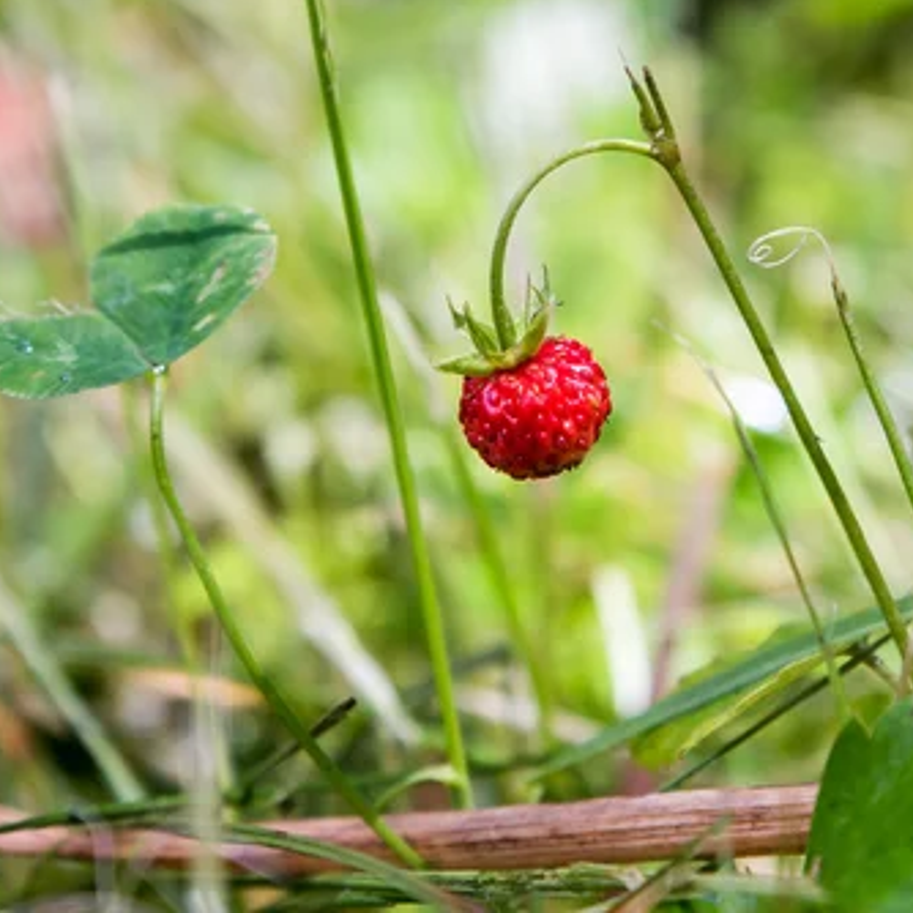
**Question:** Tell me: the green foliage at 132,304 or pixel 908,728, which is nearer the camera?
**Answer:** pixel 908,728

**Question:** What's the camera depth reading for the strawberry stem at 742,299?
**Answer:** approx. 7.3 in

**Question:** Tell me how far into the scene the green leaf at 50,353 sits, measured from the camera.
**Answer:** approx. 8.1 in

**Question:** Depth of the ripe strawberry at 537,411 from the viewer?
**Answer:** approx. 7.6 in

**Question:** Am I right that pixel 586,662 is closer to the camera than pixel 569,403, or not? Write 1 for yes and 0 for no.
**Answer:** 0

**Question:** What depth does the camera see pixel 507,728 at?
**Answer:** approx. 10.0 in

